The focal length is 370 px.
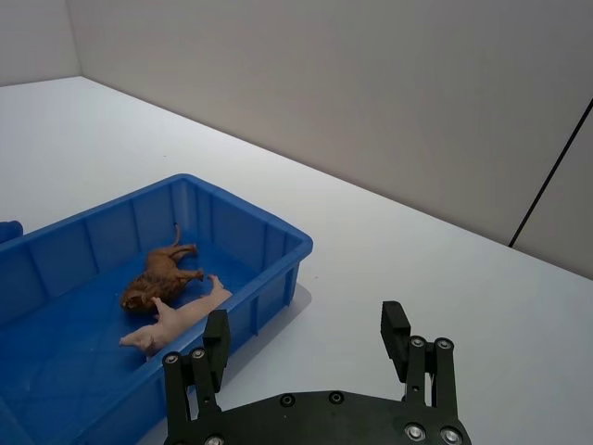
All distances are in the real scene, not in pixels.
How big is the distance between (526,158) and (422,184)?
131mm

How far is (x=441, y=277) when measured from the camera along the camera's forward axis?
1.351ft

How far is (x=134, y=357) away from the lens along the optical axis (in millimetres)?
292

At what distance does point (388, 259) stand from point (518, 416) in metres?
0.194

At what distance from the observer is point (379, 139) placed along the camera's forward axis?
20.56 inches

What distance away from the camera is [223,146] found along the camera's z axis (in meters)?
0.629

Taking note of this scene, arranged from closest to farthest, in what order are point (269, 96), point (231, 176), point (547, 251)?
point (547, 251) → point (231, 176) → point (269, 96)

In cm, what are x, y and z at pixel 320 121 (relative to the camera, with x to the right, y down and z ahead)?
(4.0, -15.6, 56.3)

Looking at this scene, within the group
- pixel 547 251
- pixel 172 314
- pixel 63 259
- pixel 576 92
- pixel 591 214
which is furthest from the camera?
pixel 547 251

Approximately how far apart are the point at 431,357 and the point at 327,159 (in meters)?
0.465

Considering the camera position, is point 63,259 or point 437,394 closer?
point 437,394

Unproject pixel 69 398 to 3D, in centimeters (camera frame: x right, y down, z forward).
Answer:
(-16.3, 12.7, 26.1)

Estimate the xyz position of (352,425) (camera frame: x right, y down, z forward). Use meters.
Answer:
(0.016, 0.057, 0.102)

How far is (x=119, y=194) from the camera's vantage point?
1.612 ft

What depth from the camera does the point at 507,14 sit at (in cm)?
37.9

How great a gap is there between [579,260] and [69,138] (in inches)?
30.25

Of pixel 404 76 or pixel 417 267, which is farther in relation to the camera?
pixel 404 76

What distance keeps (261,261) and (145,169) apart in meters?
0.287

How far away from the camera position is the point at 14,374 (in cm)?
27.0

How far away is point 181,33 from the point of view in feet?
2.086

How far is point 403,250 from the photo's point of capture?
0.446 m

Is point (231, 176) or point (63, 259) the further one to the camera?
point (231, 176)

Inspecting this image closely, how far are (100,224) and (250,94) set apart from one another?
0.370 m
